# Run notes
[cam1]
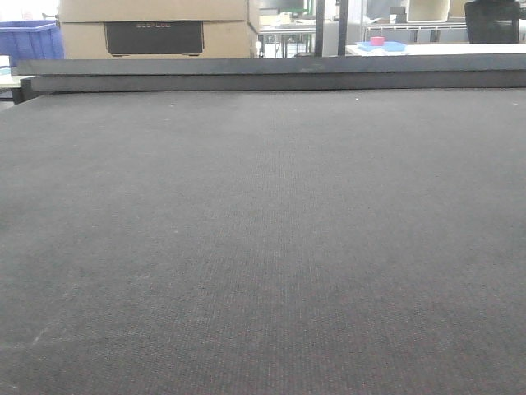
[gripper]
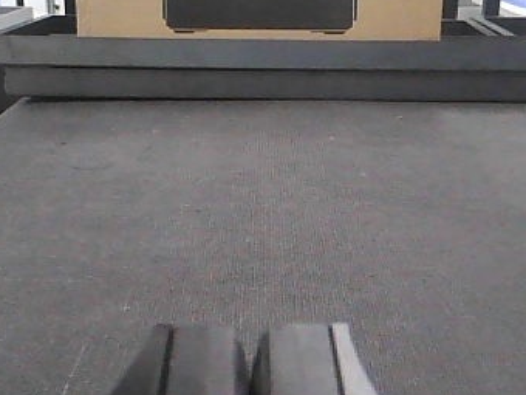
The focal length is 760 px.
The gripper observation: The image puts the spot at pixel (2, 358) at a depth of 408 mm.
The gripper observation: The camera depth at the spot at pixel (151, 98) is 979 mm.
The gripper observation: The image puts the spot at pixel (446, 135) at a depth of 817 mm.
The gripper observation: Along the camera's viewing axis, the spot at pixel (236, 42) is 955 mm out.
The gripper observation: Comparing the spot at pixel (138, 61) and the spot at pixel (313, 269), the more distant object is the spot at pixel (138, 61).
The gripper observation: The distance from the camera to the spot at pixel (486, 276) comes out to 506 mm.
